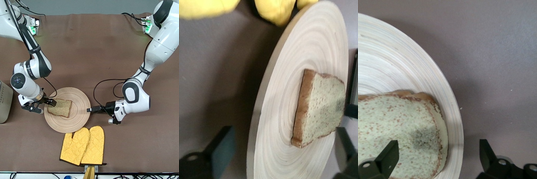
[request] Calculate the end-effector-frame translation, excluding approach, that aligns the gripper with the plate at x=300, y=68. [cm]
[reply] 1.5 right, 4.7 up
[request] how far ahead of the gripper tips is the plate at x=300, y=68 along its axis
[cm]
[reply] 12.7
